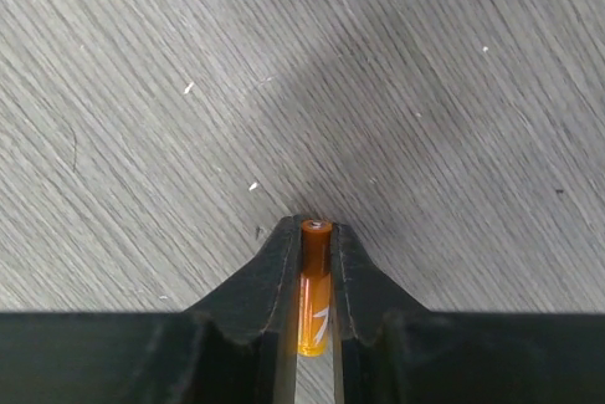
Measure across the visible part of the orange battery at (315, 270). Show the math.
Real size ≈ 3.9 cm
Edges: (313, 356), (317, 222)
Apparent size = sqrt((317 - 313)^2 + (356 - 222)^2) = 134 px
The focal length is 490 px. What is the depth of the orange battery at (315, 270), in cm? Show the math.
Depth = focal length * real size / apparent size = 490 * 3.9 / 134 = 14.3 cm
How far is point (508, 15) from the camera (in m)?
0.13
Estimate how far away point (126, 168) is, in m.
0.15
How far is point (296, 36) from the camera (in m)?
0.14
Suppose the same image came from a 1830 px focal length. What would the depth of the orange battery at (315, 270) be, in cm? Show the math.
Depth = focal length * real size / apparent size = 1830 * 3.9 / 134 = 53.3 cm
